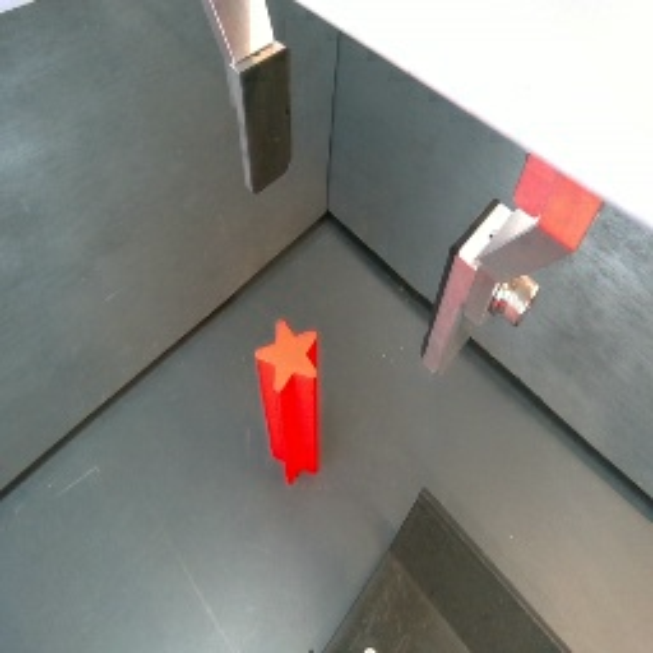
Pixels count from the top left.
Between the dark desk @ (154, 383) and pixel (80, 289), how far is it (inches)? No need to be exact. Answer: ~3 in.
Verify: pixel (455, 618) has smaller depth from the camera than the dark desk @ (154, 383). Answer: Yes.
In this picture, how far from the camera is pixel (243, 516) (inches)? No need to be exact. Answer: ~11 in.
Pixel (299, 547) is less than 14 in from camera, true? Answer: Yes.
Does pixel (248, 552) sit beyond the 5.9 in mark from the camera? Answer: Yes.
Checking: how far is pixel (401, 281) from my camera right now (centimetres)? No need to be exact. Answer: ~38 cm.
